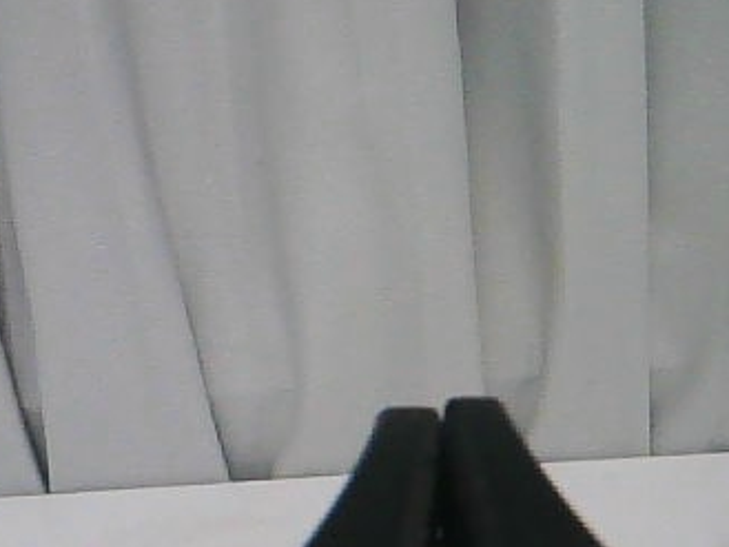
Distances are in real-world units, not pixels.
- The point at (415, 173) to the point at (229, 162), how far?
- 4.7 in
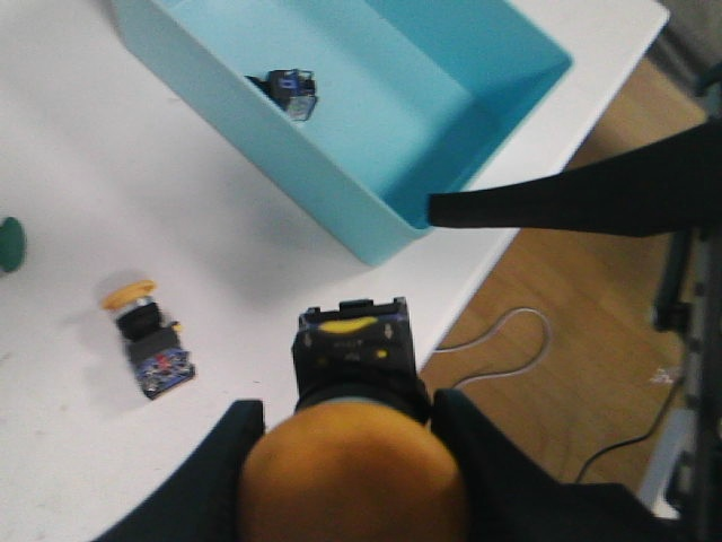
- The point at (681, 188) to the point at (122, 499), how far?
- 14.7 in
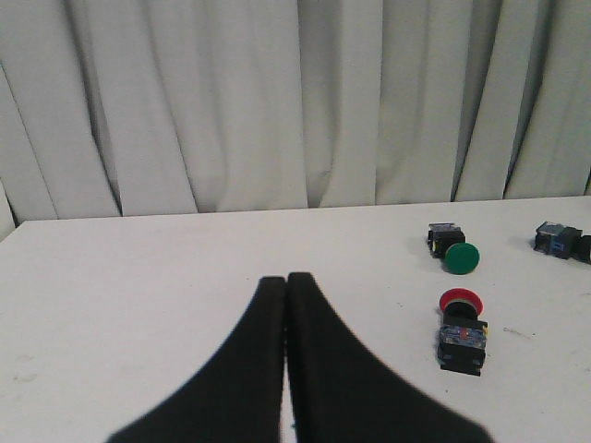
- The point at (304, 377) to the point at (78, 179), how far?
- 28.3 in
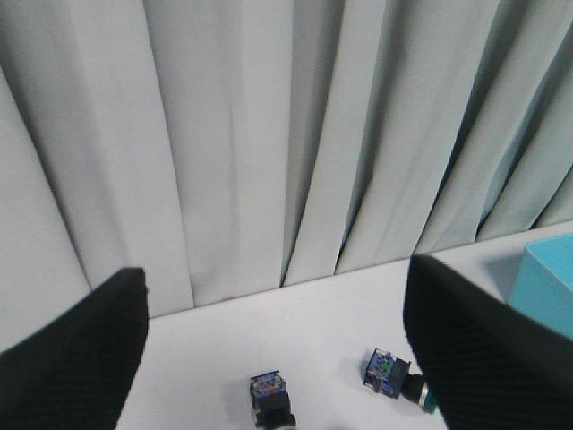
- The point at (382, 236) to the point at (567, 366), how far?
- 19.6 in
